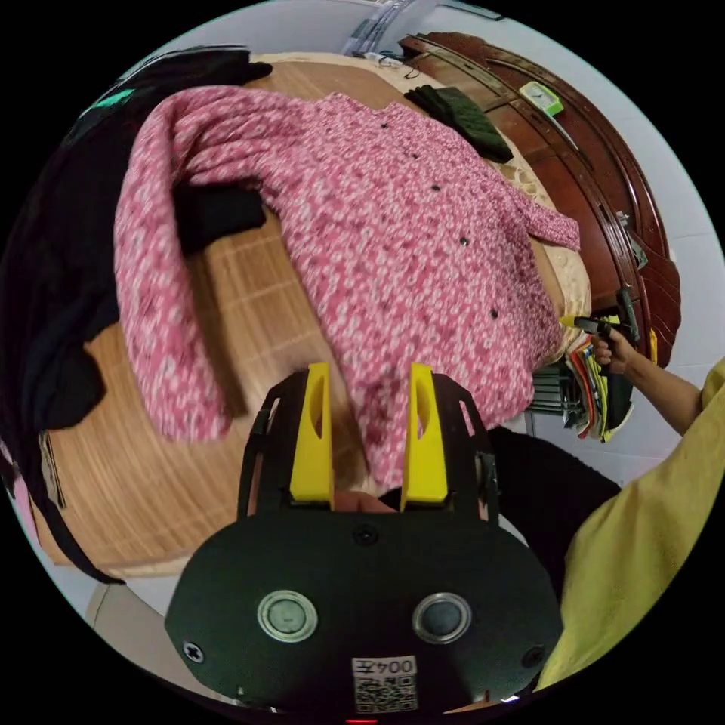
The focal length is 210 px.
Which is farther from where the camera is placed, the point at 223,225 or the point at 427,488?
the point at 223,225

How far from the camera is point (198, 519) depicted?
0.184 m

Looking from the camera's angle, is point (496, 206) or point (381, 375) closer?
point (381, 375)

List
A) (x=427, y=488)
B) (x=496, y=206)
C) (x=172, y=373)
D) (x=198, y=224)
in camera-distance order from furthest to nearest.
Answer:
(x=496, y=206)
(x=198, y=224)
(x=172, y=373)
(x=427, y=488)

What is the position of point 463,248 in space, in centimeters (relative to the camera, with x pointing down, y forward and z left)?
(-20.3, 30.3, -16.7)

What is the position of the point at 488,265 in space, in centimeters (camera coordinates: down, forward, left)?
(-19.2, 32.8, -23.1)

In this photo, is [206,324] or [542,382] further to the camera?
[542,382]

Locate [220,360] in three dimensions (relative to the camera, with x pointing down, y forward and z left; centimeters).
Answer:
(-1.0, 21.0, 16.2)

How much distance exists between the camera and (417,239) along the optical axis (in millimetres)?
267

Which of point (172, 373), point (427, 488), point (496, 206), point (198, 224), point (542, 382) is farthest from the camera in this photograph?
point (542, 382)

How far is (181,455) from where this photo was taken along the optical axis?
18.6cm

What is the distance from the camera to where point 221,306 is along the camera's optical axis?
213 mm

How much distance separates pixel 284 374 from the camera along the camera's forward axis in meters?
0.237

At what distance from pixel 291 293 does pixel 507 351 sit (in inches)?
13.70

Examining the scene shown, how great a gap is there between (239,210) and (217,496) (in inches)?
14.30

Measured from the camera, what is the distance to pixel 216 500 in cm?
19.6

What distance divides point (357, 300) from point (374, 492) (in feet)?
0.831

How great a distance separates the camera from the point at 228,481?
0.669ft

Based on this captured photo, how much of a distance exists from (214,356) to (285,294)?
0.114 metres

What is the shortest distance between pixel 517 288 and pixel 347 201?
1.240 feet

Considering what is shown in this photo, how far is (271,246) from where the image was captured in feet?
0.771

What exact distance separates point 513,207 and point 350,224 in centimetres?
46.9

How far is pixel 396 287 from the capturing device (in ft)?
0.835
